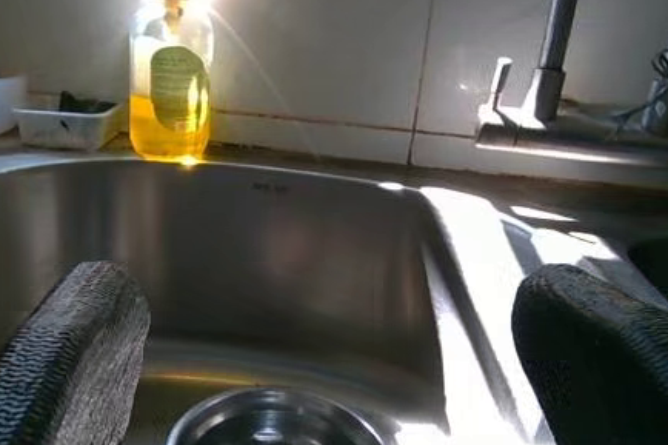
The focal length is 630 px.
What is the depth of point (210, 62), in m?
0.54
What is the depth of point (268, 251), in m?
0.56
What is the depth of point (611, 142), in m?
0.44
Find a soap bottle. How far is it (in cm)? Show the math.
Location: (171, 37)
Endpoints: (131, 70), (208, 70)
Size in the image = 208 - 131 = 77 px
Actual size: about 6.6 cm
Distance from the camera = focal length * actual size / size in the image = 630 * 6.6 / 77 = 54.0 cm
